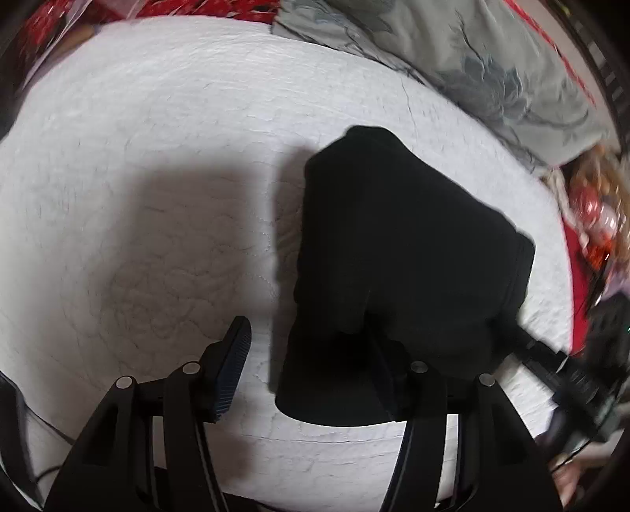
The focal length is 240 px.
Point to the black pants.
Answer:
(394, 256)

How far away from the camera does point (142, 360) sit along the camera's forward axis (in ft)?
0.329

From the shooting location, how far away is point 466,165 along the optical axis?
0.215 meters

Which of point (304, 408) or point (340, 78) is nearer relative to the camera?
point (304, 408)

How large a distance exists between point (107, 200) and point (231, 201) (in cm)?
8.6

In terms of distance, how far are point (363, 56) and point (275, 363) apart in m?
0.389

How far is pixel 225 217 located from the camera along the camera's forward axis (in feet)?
0.436

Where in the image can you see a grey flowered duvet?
[473,67]

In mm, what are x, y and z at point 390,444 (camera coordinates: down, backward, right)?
(130, -126, 60)

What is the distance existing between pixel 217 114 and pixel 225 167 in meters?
0.055

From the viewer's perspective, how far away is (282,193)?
14.7cm

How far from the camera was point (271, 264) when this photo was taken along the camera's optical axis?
0.133 metres

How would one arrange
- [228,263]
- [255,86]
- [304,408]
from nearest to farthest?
[304,408] < [228,263] < [255,86]

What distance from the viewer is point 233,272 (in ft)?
0.413

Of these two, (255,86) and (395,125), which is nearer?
(255,86)

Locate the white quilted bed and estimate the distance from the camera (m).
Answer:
(158, 177), 0.128 m

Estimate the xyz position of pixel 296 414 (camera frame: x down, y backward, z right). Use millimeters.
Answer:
(78, -105, -4)

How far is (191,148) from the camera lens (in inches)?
5.50

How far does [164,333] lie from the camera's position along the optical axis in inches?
4.22

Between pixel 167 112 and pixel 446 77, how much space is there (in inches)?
15.30
